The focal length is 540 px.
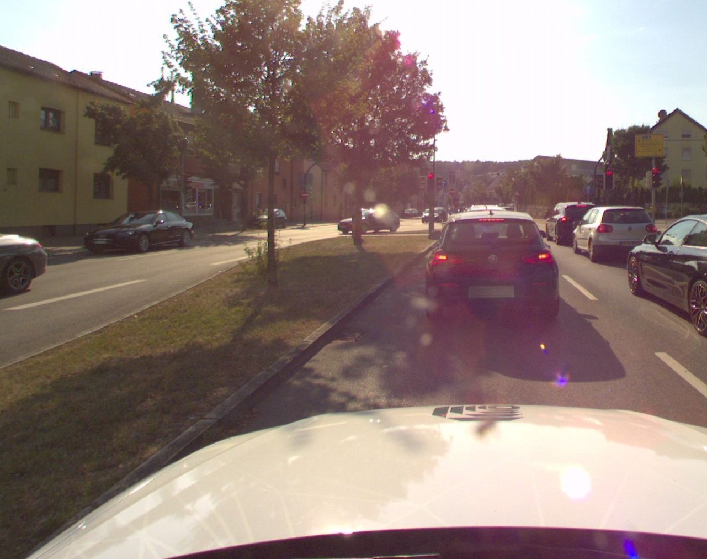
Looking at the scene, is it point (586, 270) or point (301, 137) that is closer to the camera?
point (301, 137)

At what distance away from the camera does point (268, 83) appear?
8.22m

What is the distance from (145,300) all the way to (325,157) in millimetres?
9121

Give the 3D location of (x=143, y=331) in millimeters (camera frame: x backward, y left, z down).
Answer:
(-6789, 2242, 521)

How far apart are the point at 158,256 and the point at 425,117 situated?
972 cm

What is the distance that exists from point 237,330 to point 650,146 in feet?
88.9

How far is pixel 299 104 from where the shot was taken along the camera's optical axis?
8.29 metres

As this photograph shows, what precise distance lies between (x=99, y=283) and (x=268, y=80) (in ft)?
19.2

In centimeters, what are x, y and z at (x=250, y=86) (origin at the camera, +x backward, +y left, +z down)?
(-812, 147, -282)

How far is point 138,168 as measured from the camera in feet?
83.1

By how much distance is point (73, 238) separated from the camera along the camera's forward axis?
1099 inches

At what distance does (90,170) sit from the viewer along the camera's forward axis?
97.7 feet

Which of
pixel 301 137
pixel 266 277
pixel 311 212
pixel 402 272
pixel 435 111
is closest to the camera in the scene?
pixel 301 137

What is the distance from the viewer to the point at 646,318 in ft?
21.1

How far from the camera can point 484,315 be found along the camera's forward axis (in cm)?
681

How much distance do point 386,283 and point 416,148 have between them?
893 cm

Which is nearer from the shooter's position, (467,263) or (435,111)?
(467,263)

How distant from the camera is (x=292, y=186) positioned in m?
56.9

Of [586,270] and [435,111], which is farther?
[435,111]

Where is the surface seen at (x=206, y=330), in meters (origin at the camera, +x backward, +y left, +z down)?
(-6.60, 1.54, 0.52)

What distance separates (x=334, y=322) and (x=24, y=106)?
2445 centimetres

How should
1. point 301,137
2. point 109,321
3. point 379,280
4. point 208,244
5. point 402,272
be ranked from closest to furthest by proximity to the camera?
point 109,321 < point 301,137 < point 379,280 < point 402,272 < point 208,244

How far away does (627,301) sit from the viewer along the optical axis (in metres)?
7.76
